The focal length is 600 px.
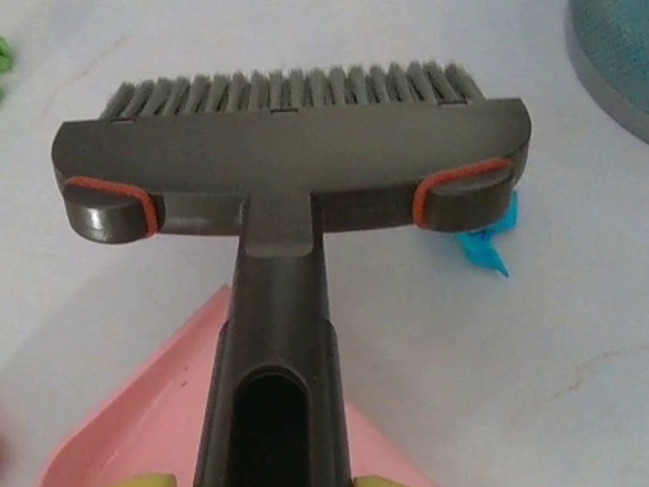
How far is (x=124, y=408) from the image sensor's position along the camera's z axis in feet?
0.88

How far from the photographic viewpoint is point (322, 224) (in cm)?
16.0

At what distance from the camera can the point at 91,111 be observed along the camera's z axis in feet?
1.33

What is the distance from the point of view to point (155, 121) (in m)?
0.18

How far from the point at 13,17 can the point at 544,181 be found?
0.42 meters

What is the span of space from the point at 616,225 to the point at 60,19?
0.41 meters

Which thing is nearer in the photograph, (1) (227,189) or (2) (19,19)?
(1) (227,189)

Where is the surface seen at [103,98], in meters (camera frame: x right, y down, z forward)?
(-0.152, -0.100, 0.408)

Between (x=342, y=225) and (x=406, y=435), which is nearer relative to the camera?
(x=342, y=225)

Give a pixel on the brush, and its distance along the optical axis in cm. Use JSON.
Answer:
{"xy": [290, 152], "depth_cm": 16.4}

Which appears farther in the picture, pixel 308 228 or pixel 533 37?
pixel 533 37

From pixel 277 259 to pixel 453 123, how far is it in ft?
0.24

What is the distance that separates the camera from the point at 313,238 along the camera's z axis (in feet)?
0.44

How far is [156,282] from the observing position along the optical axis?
0.33 metres

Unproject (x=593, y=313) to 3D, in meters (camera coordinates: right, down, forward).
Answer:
(0.118, 0.031, 0.279)

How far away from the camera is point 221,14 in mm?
426

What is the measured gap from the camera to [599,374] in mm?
265

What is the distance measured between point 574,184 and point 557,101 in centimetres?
5.3
